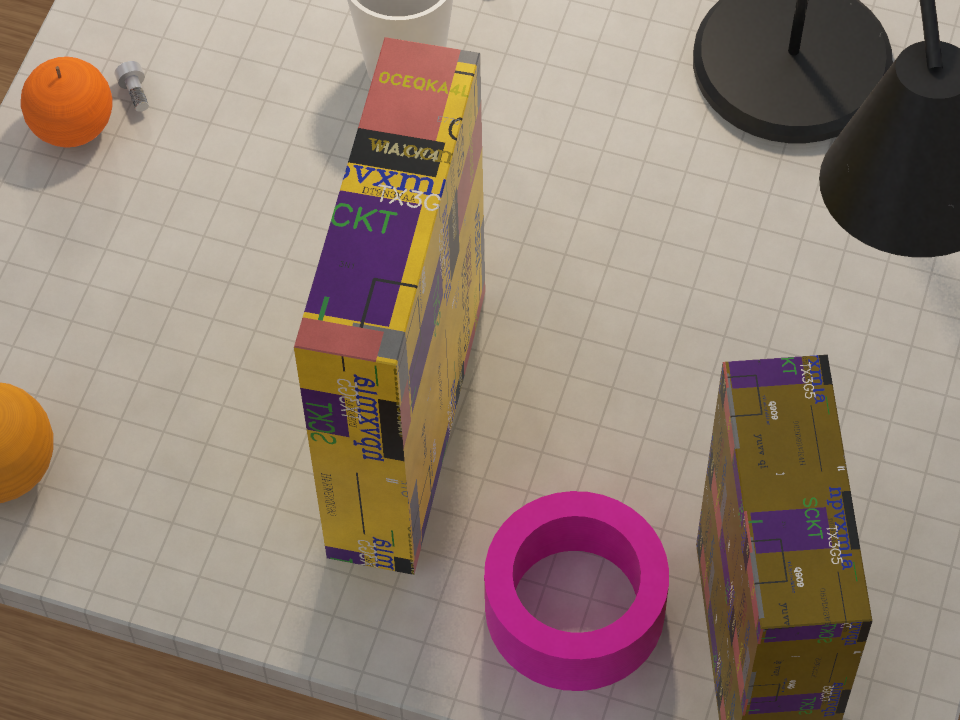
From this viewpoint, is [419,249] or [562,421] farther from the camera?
[562,421]

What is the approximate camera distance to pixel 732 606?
1344 millimetres

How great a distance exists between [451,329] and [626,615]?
0.20 meters

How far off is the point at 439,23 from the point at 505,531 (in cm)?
36.2

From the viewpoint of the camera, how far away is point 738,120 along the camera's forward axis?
64.99 inches

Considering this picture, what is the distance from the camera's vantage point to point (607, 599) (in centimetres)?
148.9

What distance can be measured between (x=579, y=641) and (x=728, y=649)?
3.72 inches

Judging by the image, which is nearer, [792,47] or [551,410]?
[551,410]

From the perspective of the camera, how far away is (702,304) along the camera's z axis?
1594 millimetres

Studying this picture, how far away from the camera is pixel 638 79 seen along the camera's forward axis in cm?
168.5

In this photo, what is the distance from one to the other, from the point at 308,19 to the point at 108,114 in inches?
6.53

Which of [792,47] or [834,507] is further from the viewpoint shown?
[792,47]

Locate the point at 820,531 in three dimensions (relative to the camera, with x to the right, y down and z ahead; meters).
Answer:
(0.176, 0.088, 1.259)

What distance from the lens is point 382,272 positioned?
1304mm

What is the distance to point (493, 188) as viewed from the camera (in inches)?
64.63

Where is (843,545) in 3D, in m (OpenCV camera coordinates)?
(0.187, 0.095, 1.255)

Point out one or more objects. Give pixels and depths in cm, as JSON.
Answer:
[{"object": "box", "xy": [780, 546], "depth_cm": 125.5}]

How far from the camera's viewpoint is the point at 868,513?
1516 millimetres
